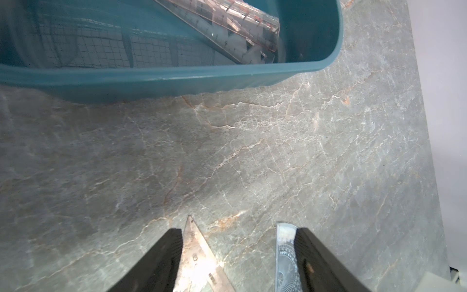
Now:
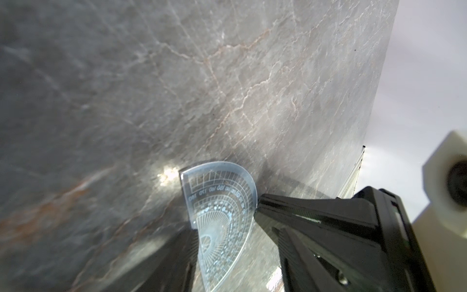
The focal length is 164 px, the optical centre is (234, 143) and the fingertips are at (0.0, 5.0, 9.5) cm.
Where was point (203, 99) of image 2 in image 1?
[280, 189]
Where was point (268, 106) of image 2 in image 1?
[313, 197]
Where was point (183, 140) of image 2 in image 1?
[270, 205]
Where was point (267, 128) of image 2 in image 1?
[313, 210]
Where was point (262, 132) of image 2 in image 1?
[309, 212]
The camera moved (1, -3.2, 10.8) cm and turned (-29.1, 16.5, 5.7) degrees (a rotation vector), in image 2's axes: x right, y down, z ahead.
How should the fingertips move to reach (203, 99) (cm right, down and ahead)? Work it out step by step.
In image 1: (280, 189)
Lens distortion: small, but non-square pixels can throw off triangulation
Estimated depth ≈ 7.9 cm
Right of the camera = (x - centre x) * depth / focal length = (203 - 234) * 7.9 / 164 = -1.5 cm
Down from the camera = (y - centre y) * depth / focal length = (99 - 143) * 7.9 / 164 = -2.1 cm
From the fingertips = (right, down, depth) - fingertips = (-1.5, -2.1, 7.9) - (0.0, 5.0, 9.5) = (-1.5, -7.1, -1.6) cm
If I closed now, would that point be between the fingertips? no
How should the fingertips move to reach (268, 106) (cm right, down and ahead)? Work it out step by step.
In image 1: (313, 197)
Lens distortion: small
With the camera's turn undone = (313, 197) rotated by (29.1, -16.5, -5.7) degrees = (259, 105)
Shift in x = 259 - 268 = -9 px, too small to triangulate
Estimated depth ≈ 11.5 cm
Right of the camera ≈ 2.3 cm
Down from the camera ≈ -2.4 cm
From the fingertips = (right, down, depth) - fingertips = (2.3, -2.4, 11.5) - (0.0, 5.0, 9.5) = (2.3, -7.4, 2.0) cm
If I closed now, would that point be between the fingertips? no
